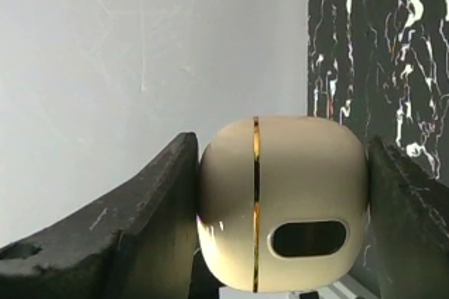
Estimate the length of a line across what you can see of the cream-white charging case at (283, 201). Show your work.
Real size: about 4.5 cm
Edges: (283, 117), (283, 291)
Size in the image = 291 - 117 = 174 px
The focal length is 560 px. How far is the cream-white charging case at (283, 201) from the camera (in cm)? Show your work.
Depth = focal length * real size / size in the image = 560 * 4.5 / 174 = 14.5 cm
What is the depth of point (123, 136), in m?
0.71
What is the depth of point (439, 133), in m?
0.50
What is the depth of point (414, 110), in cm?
53.4
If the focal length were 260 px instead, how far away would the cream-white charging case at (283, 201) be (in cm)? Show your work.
Depth = focal length * real size / size in the image = 260 * 4.5 / 174 = 6.7 cm
